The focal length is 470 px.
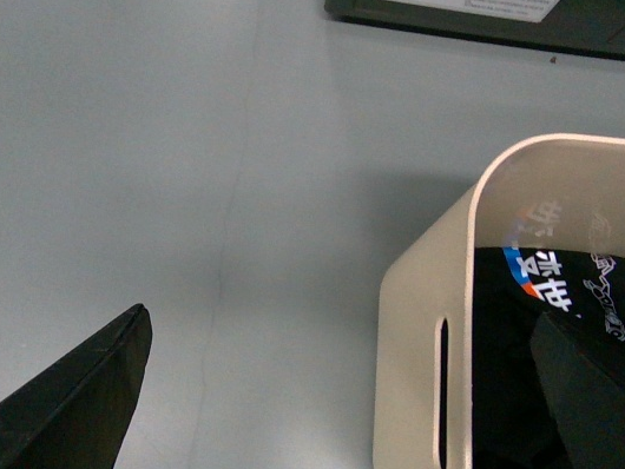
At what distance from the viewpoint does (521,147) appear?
0.224 m

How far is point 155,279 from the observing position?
15.88 inches

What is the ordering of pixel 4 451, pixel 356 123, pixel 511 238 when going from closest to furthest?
pixel 4 451
pixel 511 238
pixel 356 123

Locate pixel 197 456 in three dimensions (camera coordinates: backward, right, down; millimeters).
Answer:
(-368, -91, 177)

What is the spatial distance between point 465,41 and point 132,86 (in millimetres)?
345

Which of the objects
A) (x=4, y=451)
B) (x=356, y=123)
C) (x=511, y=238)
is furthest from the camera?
(x=356, y=123)

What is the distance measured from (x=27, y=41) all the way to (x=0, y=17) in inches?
1.63

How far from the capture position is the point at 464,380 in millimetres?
201

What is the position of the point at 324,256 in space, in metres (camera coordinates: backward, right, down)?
(-0.424, 0.011, 0.020)

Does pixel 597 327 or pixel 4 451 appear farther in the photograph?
pixel 597 327

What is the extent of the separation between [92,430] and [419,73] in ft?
1.564

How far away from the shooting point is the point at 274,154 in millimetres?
445

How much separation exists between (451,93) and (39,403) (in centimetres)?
48.2

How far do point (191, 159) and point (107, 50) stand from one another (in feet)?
0.485

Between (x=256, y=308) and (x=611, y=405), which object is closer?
(x=611, y=405)

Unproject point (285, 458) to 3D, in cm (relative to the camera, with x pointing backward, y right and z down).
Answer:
(-37.5, -2.1, 18.0)

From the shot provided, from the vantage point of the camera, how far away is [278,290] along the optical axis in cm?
41.2

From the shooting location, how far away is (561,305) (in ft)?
1.280

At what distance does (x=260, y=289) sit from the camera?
410 mm

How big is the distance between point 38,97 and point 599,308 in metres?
0.534

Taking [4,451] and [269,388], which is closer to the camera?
[4,451]

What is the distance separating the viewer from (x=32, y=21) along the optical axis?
18.16 inches

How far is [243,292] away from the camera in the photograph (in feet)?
1.339
